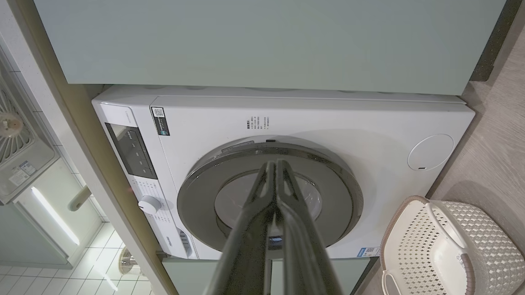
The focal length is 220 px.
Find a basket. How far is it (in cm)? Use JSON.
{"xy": [484, 241], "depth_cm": 39.2}
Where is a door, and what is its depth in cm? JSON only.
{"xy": [197, 204], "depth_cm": 58.0}
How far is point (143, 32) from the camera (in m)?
0.37
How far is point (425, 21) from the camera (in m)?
0.38
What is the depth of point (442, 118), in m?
0.48
